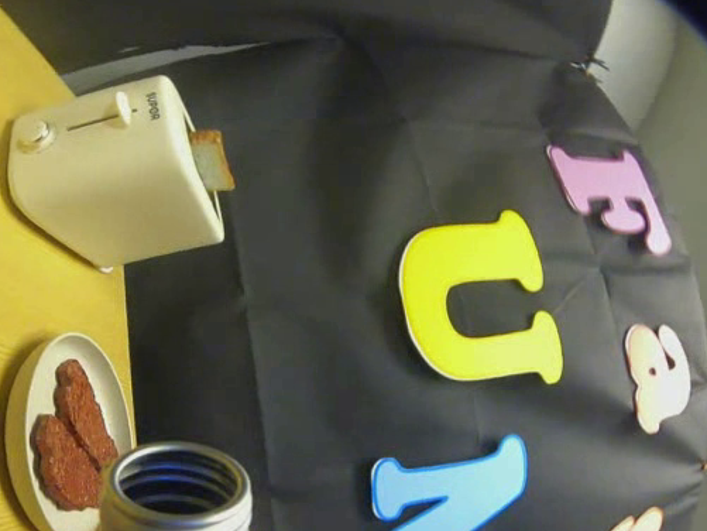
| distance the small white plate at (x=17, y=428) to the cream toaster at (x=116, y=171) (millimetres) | 253 |
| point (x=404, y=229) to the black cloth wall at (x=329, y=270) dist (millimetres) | 164 |
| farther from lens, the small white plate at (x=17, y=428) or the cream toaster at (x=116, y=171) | cream toaster |
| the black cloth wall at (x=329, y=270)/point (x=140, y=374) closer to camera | point (x=140, y=374) |
